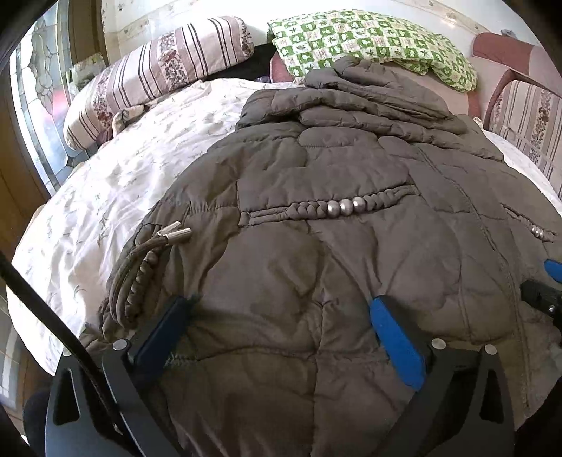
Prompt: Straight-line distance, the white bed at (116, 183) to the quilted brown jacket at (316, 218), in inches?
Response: 11.4 inches

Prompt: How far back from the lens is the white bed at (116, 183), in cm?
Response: 24.2 centimetres

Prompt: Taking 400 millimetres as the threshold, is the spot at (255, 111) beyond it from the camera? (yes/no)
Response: No

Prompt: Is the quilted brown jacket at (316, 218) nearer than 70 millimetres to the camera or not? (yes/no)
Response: No

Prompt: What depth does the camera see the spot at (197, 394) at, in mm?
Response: 70 millimetres

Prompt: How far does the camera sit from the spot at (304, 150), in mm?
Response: 198 millimetres

